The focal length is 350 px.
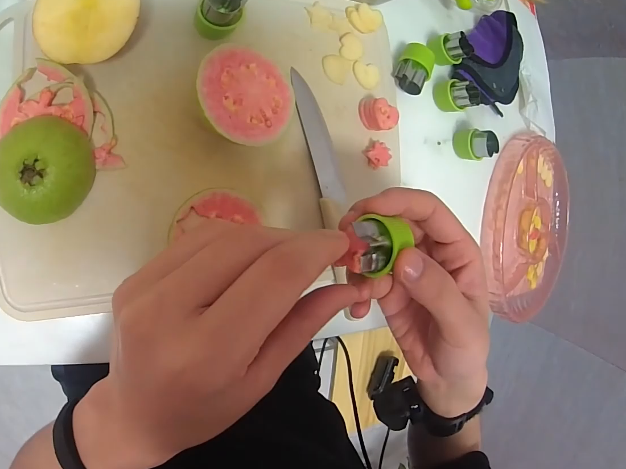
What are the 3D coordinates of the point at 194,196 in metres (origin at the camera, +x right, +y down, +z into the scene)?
(-0.078, -0.026, 0.224)

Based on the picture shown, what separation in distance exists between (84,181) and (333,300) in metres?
0.162

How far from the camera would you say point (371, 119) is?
26.6 cm

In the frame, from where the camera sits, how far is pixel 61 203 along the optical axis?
167 mm

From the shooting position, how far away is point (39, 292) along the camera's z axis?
0.178 metres

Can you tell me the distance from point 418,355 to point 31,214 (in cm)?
26.8

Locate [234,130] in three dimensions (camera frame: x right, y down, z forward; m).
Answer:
(-0.043, -0.061, 0.195)

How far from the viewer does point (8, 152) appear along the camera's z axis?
139mm

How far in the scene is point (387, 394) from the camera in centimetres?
26.9

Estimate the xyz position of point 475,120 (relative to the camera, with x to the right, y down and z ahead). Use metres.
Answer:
(0.190, -0.127, 0.351)

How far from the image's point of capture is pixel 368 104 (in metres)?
0.268

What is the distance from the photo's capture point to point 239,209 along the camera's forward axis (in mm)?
236

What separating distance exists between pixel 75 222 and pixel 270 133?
0.454 feet

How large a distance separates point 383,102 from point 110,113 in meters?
0.200

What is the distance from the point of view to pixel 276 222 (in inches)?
9.98

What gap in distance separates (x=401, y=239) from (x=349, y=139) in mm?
126

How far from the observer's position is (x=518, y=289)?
1.480ft
